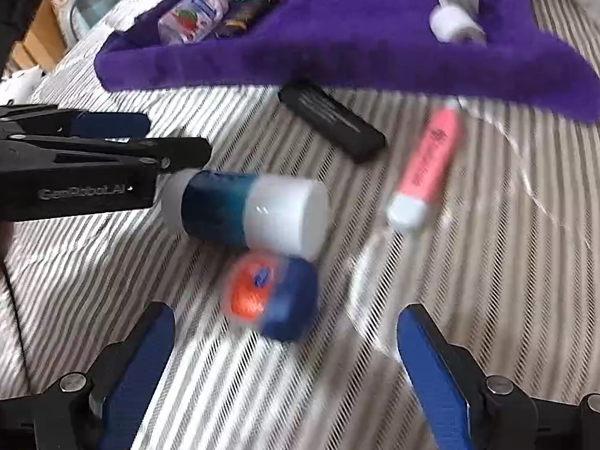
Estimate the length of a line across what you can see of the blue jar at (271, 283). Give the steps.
True span ≈ 3.3 cm
Edges: (262, 336), (276, 255)
Span in pixels = sqrt((276 - 262)^2 + (336 - 255)^2) = 82 px
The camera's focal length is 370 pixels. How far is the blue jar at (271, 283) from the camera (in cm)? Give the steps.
Distance from the camera = focal length * true span / span in pixels = 370 * 3.3 / 82 = 14.9 cm
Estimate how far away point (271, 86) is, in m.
0.250
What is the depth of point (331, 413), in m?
0.131
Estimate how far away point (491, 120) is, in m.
0.185
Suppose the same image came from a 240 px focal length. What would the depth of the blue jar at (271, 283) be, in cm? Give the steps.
Distance from the camera = focal length * true span / span in pixels = 240 * 3.3 / 82 = 9.7 cm
